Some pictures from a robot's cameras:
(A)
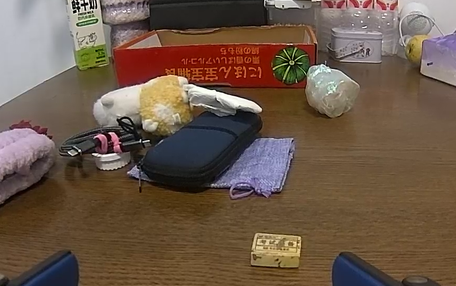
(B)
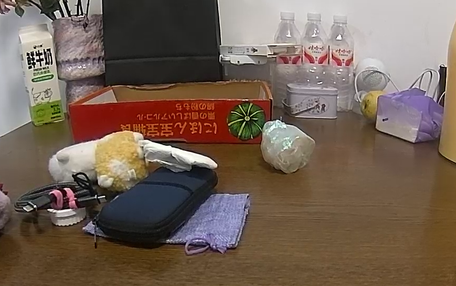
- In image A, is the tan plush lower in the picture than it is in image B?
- No
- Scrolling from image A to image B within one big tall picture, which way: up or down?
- Up
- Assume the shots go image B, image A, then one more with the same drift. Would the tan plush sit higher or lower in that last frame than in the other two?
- Higher
